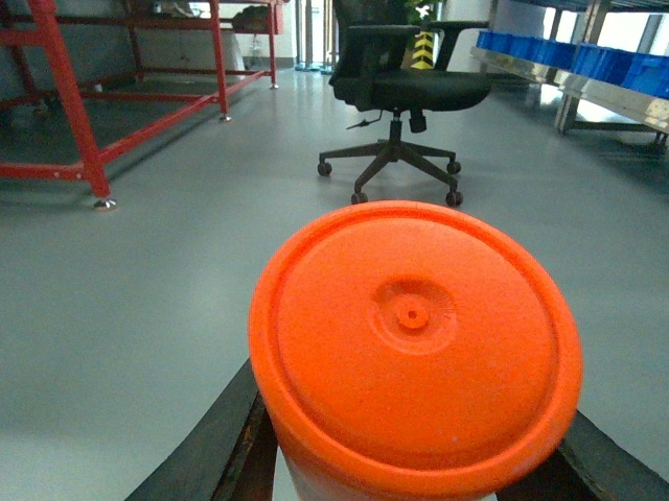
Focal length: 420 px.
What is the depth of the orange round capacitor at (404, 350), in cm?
6.3
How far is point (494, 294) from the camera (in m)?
0.064
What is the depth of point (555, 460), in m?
0.067
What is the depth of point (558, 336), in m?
0.063
